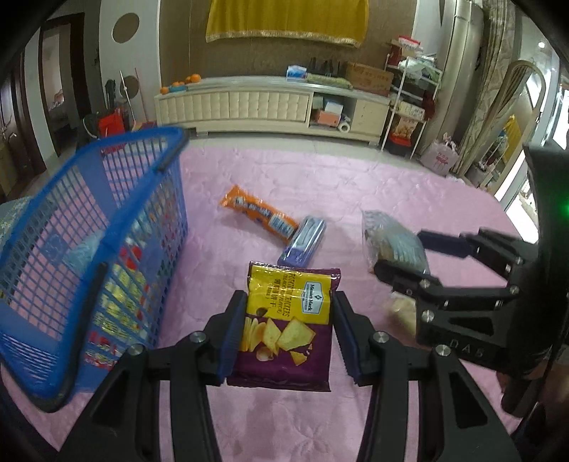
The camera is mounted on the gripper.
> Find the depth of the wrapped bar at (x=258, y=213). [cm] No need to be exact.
Looks like 27 cm.
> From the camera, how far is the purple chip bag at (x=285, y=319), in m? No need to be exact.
Roughly 0.10 m from the viewpoint.
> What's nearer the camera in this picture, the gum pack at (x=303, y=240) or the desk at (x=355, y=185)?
The gum pack is nearer the lens.
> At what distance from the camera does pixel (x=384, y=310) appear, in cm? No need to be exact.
Estimated at 21 cm.
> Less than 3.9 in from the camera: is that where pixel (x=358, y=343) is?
yes
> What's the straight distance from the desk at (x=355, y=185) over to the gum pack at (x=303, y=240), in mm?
Best guess: 164 mm.
